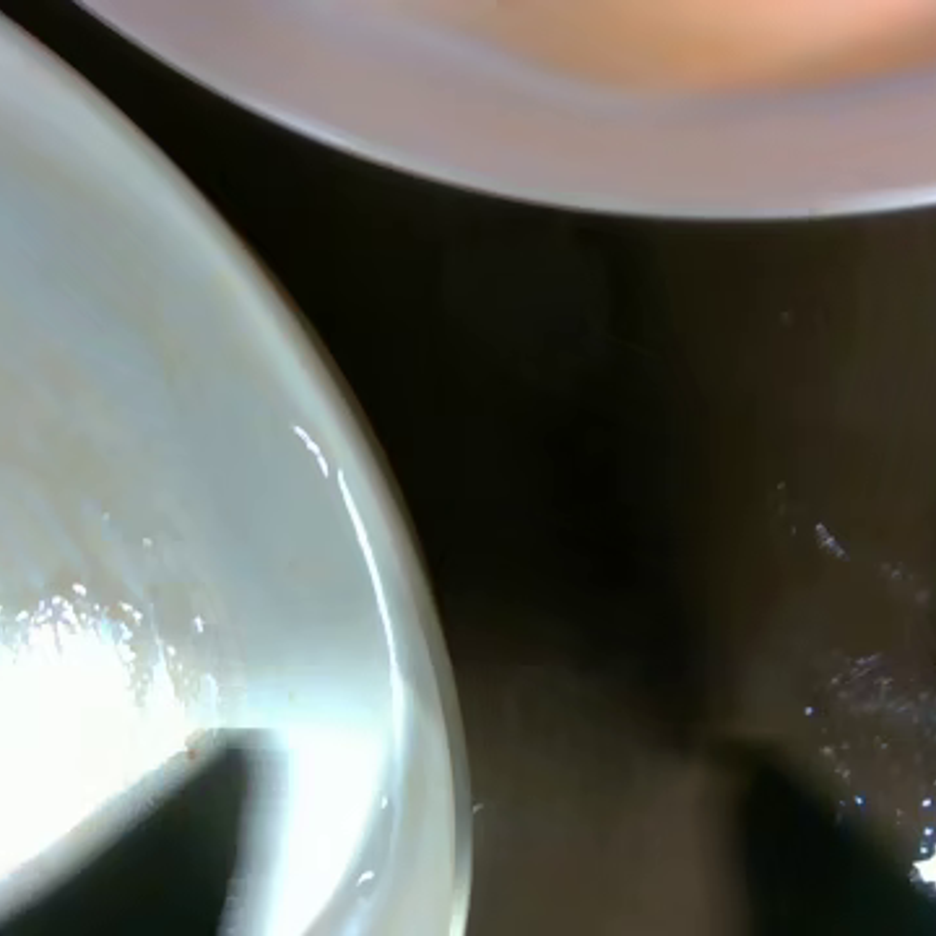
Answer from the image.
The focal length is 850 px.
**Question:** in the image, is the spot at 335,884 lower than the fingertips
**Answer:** yes

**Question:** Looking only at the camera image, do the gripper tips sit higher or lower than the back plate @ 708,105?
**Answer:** lower

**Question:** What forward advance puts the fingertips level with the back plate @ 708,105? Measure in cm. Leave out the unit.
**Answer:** 1.8

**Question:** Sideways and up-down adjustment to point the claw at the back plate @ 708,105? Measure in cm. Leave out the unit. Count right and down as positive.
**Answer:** (2.2, -6.9)

